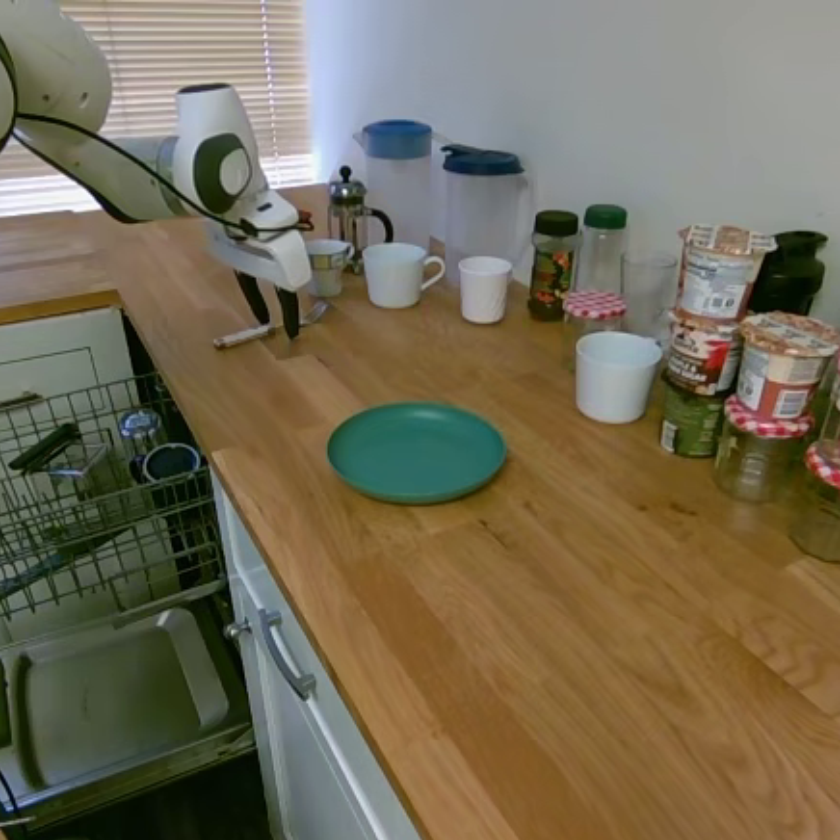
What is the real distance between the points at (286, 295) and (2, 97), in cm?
54.4
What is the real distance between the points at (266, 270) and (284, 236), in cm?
6.7
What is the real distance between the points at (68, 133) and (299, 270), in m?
0.359
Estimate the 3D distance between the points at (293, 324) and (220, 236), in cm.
16.2
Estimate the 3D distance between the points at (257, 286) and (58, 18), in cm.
52.6
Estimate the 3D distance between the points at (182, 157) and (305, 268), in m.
0.213
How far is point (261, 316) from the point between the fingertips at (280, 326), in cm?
4.0
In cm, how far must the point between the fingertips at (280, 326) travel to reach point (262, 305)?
4.6
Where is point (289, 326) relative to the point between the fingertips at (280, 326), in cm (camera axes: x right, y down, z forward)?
2.3, 0.9, -5.0
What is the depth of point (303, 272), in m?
0.997
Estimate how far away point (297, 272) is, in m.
0.991
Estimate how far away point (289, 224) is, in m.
0.968
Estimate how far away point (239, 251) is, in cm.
104.5
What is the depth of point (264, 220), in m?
0.950
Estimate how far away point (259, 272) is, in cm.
103.8
